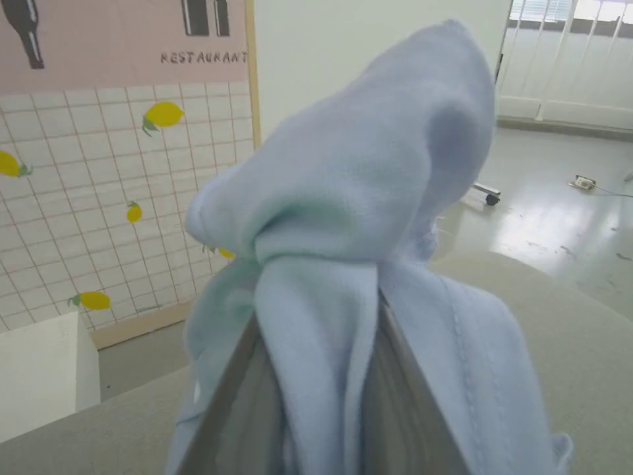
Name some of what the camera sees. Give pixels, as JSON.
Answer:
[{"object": "garment", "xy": [351, 164]}]

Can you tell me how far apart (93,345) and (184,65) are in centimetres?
70.1

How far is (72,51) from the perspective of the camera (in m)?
0.517

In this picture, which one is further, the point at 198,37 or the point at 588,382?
the point at 198,37

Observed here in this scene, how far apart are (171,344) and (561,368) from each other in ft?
2.733

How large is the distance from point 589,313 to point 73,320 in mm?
1002

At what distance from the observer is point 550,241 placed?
1.378 meters

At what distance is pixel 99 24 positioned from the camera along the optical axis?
1.705 feet

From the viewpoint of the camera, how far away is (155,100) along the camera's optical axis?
623mm

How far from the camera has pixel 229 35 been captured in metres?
0.643

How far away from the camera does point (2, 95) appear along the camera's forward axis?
493 mm

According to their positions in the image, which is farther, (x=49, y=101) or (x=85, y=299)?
(x=85, y=299)

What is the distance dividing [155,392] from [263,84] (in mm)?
751

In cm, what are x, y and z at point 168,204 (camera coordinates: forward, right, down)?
(73.7, -34.4, -7.7)

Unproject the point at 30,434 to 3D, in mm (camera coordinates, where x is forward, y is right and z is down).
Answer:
(318, -297, 205)

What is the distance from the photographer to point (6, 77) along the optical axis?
0.486 metres

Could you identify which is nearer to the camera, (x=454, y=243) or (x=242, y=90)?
(x=242, y=90)

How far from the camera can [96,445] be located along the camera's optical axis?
0.996 feet
